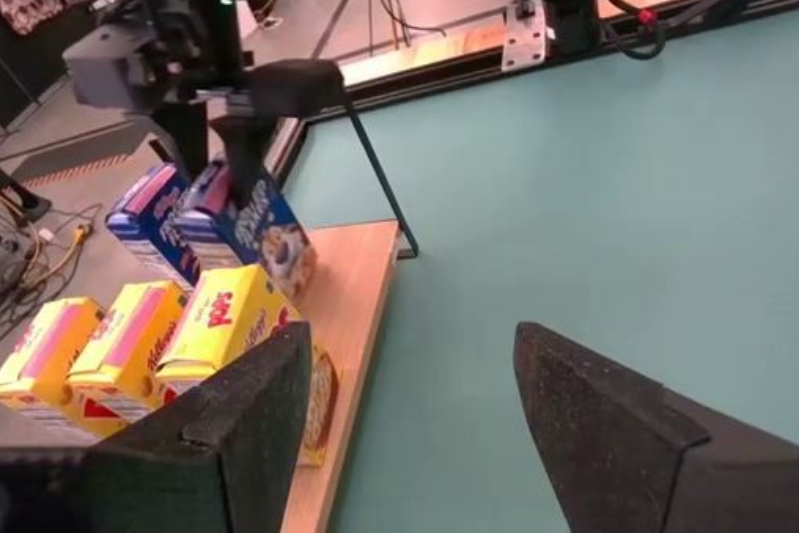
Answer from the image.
> If you guide a person sharing the camera's view toward the blue cereal box located at 235,235 by clock directions, with 12 straight ahead, is it closer to 9 o'clock or 3 o'clock?
1. 3 o'clock
2. 9 o'clock
2. 9 o'clock
> Which direction, right or left, would you tug the blue cereal box located at 235,235 to get it nearer the middle of the image?
1. right
2. left
1. right
> If this photo were flipped vertically, which side would the yellow box located at 239,310 be on, right or left?
1. left
2. right
1. left
> Does a leftward nudge carry the yellow box located at 239,310 toward the centre or away from the centre of the image?
1. toward the centre
2. away from the centre
2. away from the centre
